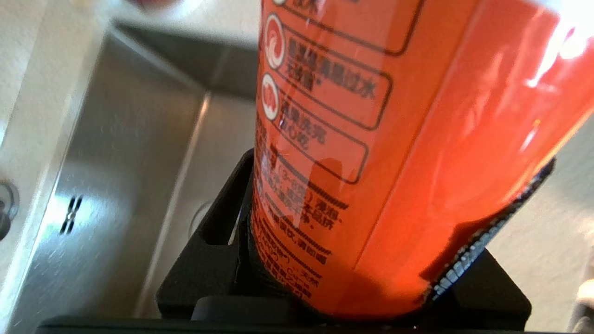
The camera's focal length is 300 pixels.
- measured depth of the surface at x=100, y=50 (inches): 15
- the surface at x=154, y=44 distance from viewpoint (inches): 15
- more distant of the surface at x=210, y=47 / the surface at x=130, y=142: surface at x=130, y=142
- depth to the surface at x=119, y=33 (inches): 15
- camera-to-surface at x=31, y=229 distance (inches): 14
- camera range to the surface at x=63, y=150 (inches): 14
